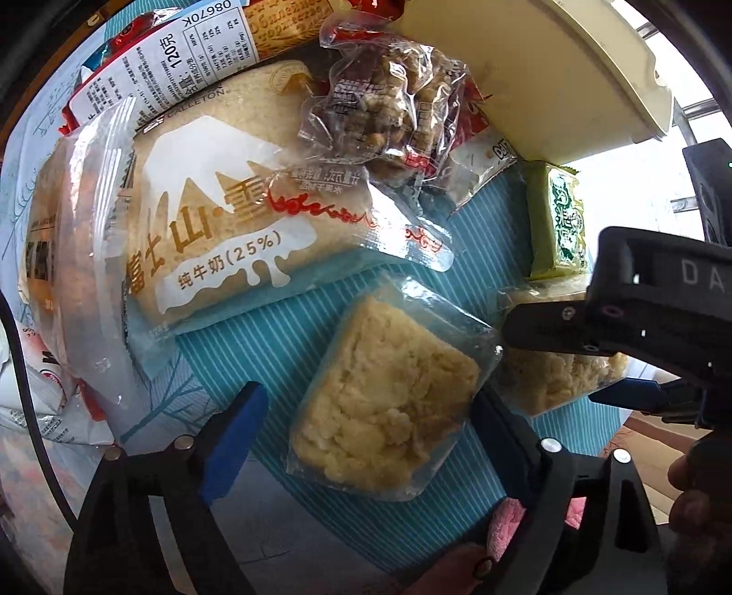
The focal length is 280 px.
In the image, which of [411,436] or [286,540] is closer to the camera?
[411,436]

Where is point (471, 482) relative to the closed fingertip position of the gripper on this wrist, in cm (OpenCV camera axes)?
(6.1, 6.3, 0.0)

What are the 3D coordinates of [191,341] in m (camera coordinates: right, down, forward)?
(-0.074, 0.013, 0.104)

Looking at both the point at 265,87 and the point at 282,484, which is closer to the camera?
the point at 265,87

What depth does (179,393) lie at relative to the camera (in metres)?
0.105

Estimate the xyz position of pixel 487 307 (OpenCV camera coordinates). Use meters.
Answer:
(0.057, -0.001, 0.122)

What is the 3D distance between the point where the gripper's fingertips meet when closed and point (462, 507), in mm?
103

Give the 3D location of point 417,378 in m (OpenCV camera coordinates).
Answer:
(0.019, 0.024, 0.097)

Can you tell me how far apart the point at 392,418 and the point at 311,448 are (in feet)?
0.105

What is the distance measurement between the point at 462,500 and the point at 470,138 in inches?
7.77

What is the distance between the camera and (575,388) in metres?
0.101

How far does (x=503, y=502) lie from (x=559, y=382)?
0.098m

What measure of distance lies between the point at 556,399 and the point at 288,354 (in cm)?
12.1

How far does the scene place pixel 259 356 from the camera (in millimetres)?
109

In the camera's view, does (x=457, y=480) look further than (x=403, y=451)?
Yes

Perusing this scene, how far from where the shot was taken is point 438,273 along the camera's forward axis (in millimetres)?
118

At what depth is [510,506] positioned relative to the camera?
130 millimetres

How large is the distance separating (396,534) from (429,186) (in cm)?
18.7

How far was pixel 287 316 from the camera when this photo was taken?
0.110m

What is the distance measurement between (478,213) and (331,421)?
0.109m

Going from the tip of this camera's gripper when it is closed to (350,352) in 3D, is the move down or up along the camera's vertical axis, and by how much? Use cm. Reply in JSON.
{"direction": "up", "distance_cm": 2.0}

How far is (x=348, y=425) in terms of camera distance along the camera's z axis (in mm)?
95

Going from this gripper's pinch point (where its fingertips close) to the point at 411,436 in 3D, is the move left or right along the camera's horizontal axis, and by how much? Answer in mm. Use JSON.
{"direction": "right", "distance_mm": 18}

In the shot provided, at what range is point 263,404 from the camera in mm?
101

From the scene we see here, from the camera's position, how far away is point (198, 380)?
106 millimetres
